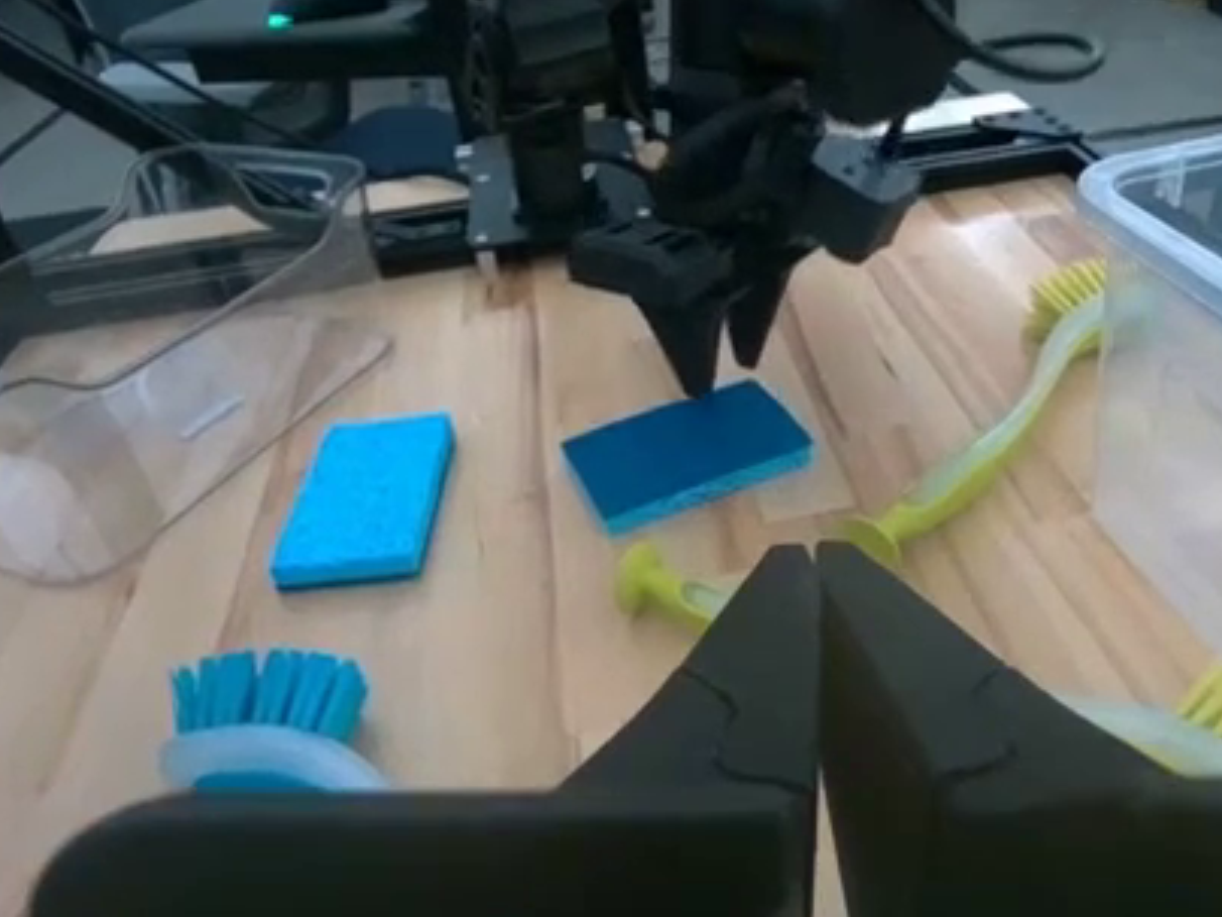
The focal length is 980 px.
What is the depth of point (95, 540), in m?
0.433
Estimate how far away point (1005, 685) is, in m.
0.071
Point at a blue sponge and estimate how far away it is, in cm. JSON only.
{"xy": [355, 534], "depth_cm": 42.4}
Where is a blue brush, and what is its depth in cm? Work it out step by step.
Location: (261, 715)
Edges: (176, 718), (358, 718)
Apparent size = 358 − 176 = 182 px
True size ≈ 6.0 cm
Distance = focal length × true size ÷ apparent size = 980 × 6.0 ÷ 182 = 32.3 cm
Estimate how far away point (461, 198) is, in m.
0.736
